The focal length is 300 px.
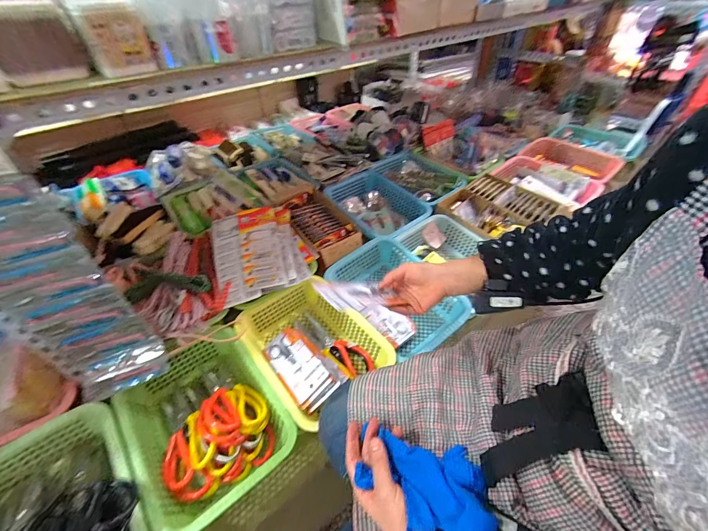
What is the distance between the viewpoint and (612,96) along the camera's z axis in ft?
4.404

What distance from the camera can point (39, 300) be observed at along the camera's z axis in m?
0.436

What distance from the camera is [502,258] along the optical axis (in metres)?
0.430

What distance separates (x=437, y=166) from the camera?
3.596ft

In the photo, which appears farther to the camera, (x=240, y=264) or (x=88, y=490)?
(x=240, y=264)

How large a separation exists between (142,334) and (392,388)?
1.486ft

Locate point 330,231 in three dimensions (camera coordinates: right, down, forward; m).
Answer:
(-0.066, -0.095, 0.842)

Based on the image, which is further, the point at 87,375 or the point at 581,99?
the point at 581,99

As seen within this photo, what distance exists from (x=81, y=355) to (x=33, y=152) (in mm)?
1632

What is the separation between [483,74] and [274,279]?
1.595 metres

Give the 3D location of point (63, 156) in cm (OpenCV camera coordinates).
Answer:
(-149.5, -56.0, 156.8)

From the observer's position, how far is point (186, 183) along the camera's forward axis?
3.307 feet

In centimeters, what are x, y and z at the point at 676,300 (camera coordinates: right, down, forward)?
(21.6, 2.3, 20.4)

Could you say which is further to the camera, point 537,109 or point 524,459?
point 537,109

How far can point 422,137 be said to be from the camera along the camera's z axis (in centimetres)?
117.3

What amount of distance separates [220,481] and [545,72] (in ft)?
6.885

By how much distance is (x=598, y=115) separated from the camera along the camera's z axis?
137.4 centimetres

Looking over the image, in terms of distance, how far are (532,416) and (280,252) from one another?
564mm

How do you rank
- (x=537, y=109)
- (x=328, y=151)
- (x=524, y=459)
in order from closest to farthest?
(x=524, y=459)
(x=328, y=151)
(x=537, y=109)

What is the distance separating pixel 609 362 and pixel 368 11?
0.622 m

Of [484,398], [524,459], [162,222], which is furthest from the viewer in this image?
[162,222]

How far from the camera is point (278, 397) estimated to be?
21.35 inches

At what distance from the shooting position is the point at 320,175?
0.987 m
